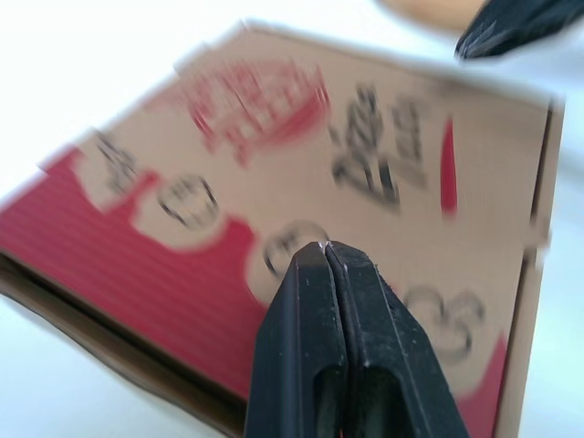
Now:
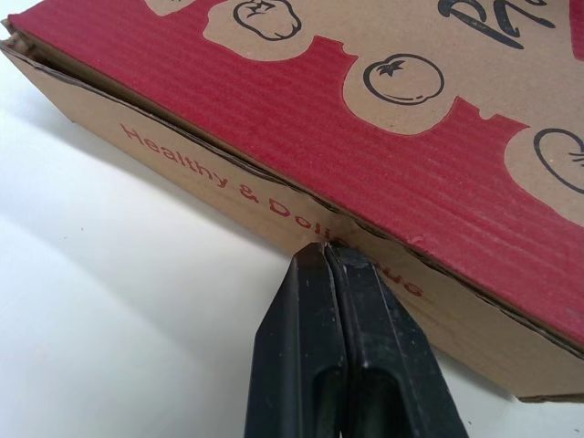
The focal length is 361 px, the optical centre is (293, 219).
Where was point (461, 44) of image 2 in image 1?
[349, 208]
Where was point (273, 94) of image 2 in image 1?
[188, 283]
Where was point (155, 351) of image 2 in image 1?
out of view
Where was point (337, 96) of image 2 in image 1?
[241, 278]
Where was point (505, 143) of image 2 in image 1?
hidden
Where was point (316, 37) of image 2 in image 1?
[227, 217]
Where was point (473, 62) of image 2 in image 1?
[358, 226]
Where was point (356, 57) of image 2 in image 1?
[259, 233]
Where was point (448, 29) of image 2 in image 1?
[339, 194]
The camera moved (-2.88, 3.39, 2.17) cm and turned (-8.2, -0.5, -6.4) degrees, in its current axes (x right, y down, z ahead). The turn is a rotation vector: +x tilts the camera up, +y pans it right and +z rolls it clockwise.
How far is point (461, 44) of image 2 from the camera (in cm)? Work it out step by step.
In image 1: (349, 208)
Lens distortion: small
With the camera's turn undone = (349, 208) rotated by (8.2, 0.5, 6.4) degrees = (357, 162)
Shift in y = 162 - 44 = 118 px
Pixels from centre = 162 - 219 = -57 px
Depth = (focal length · move down - pixels from centre · move ahead) / shift = (361 · 3.39 - (-57) · 2.17) / 118 = (1223.79 - (-123.69)) / 118 = 1347.48 / 118 = 11.4 cm
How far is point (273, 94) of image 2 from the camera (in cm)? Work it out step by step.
In image 1: (188, 283)
Lens distortion: small
With the camera's turn undone = (188, 283) rotated by (8.2, 0.5, 6.4) degrees = (189, 219)
Shift in y = 219 - 94 = 125 px
Pixels from centre = 219 - 219 = 0 px
Depth = (focal length · move down - pixels from centre · move ahead) / shift = (361 · 3.39 - 0 · 2.17) / 125 = (1223.79 - 0) / 125 = 1223.79 / 125 = 9.8 cm
